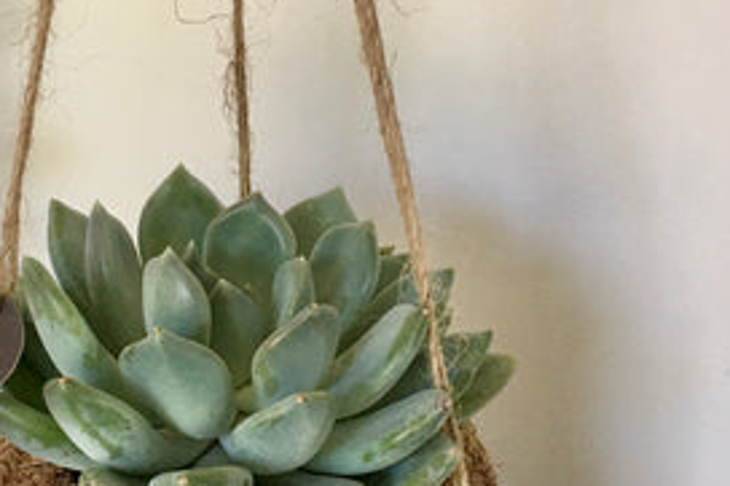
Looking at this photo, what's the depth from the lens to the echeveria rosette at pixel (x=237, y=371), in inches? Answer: 24.9in.
